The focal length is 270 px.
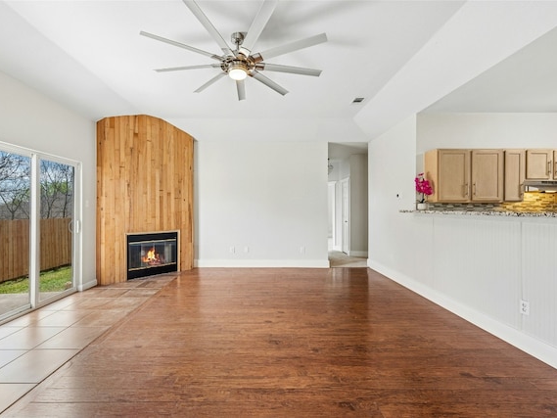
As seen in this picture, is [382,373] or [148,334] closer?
[382,373]

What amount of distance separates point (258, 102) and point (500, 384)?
4.15 m

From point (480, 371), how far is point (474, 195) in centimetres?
263

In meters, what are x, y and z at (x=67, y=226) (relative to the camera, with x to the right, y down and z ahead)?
(-3.25, 0.27, 4.02)

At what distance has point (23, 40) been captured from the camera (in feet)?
8.09

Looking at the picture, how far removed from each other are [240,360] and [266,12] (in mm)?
2730

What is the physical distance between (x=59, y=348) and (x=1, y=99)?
8.93 feet

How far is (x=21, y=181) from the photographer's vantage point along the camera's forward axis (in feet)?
10.6

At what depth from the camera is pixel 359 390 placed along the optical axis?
1918 mm

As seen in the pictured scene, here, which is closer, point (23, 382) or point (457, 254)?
point (23, 382)

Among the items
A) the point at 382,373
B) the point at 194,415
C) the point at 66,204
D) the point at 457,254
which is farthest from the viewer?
the point at 66,204

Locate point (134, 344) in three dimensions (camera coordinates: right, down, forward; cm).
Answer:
(-137, 128, 250)

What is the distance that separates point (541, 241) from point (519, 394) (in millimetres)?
1230

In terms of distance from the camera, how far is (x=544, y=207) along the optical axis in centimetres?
440

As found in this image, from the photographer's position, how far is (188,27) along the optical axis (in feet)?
8.06

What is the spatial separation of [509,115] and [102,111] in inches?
249

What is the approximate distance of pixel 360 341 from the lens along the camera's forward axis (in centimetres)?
260

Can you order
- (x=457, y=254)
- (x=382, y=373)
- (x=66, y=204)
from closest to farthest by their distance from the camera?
(x=382, y=373) → (x=457, y=254) → (x=66, y=204)

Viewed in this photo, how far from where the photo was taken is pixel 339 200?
8.66 metres

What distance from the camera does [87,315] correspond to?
3199 mm

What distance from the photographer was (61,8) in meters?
2.15

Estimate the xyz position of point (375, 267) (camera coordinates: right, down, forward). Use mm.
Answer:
(1974, 1201, 5545)

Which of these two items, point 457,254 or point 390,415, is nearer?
point 390,415
